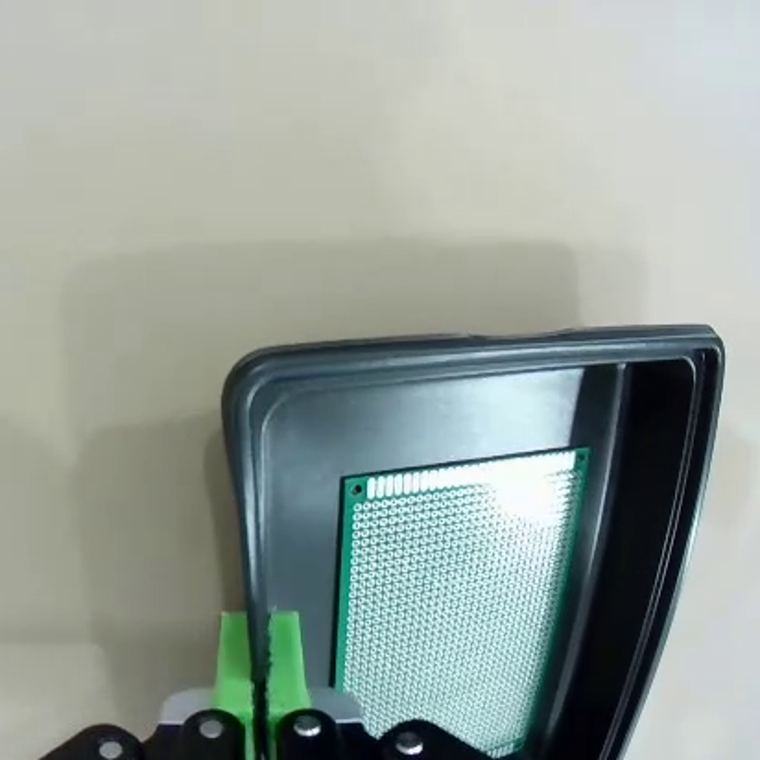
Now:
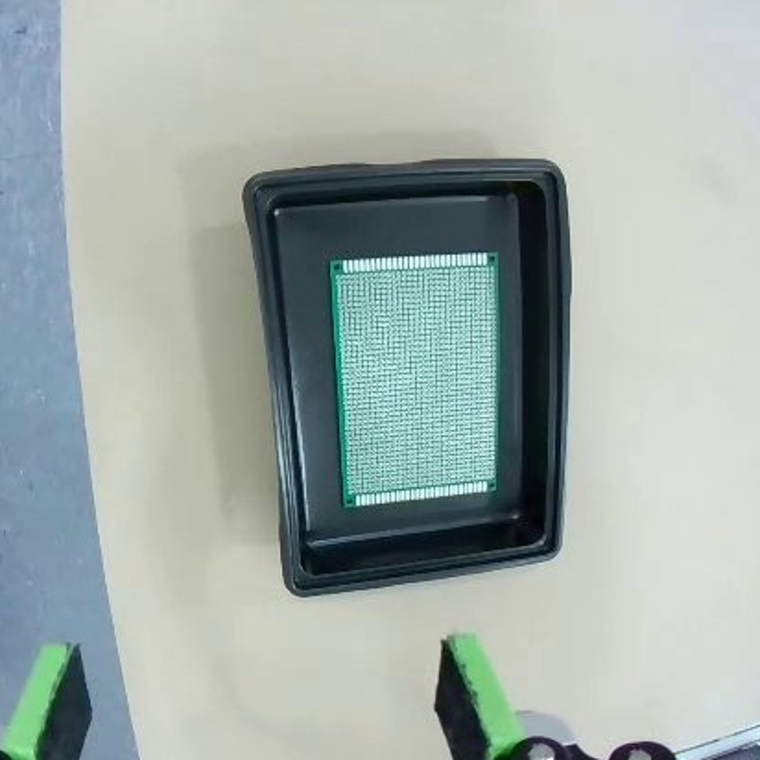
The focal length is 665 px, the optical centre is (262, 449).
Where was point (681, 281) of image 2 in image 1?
[746, 441]
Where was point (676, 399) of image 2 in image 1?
[714, 579]
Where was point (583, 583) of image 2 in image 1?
out of view
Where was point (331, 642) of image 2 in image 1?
out of view
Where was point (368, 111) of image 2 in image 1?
[425, 194]
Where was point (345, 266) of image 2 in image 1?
[370, 481]
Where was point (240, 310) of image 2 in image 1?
[172, 577]
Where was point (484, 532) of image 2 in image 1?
out of view
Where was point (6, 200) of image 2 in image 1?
out of view
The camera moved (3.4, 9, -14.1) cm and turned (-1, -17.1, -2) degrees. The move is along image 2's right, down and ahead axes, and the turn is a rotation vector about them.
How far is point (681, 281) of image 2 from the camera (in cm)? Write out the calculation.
Same point in image 1: (746, 441)
Lens distortion: too large to triangulate
Depth by eye ≈ 29.4 cm
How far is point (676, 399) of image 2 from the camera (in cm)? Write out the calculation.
Same point in image 1: (714, 579)
Lens distortion: too large to triangulate
Depth by eye ≈ 31.5 cm
